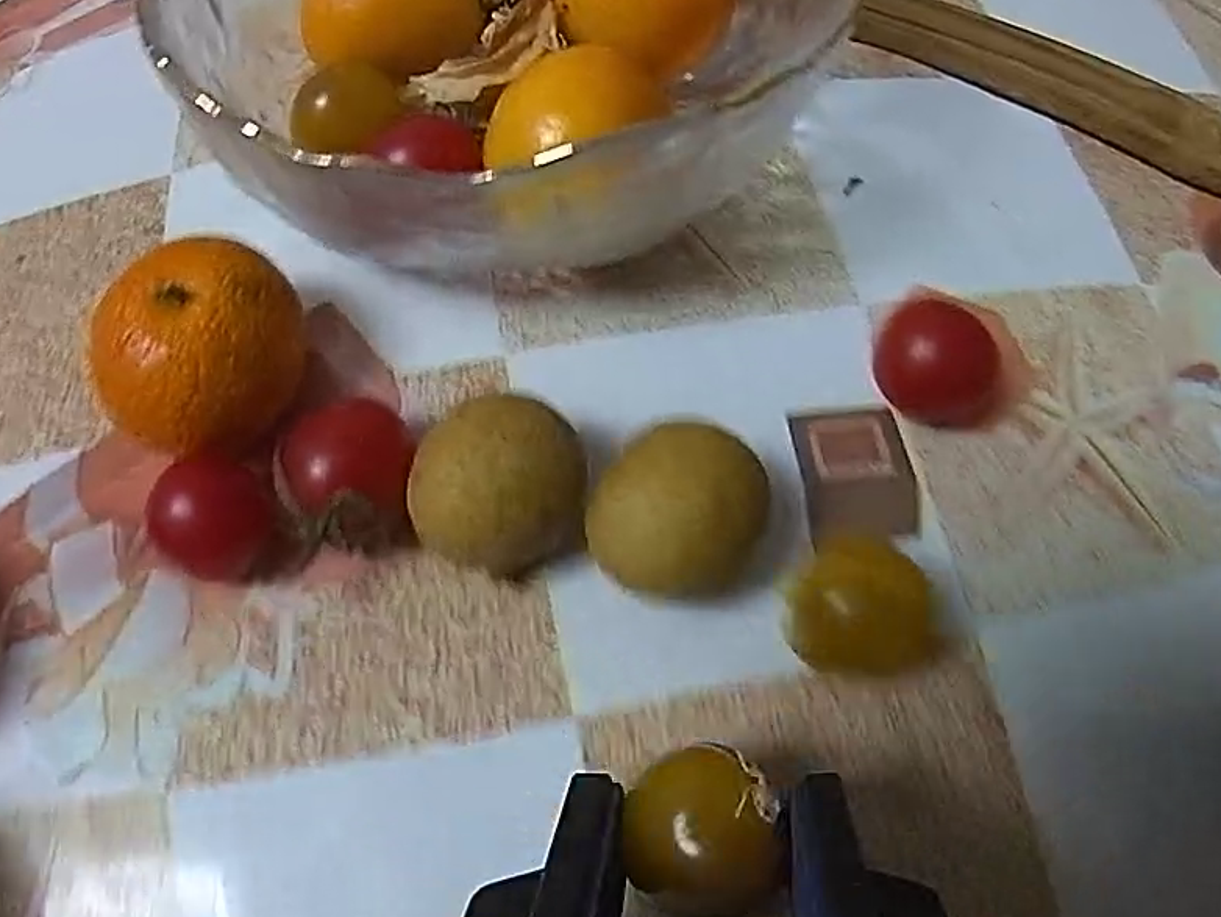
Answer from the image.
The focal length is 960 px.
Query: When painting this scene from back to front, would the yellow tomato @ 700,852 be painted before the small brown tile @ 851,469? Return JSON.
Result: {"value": "no"}
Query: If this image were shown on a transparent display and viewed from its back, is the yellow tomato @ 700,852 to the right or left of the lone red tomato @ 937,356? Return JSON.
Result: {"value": "right"}
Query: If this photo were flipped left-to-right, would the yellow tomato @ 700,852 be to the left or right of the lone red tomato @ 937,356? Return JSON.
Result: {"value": "right"}
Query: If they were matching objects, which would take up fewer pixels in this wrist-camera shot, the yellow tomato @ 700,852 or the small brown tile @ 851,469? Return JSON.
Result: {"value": "the small brown tile"}
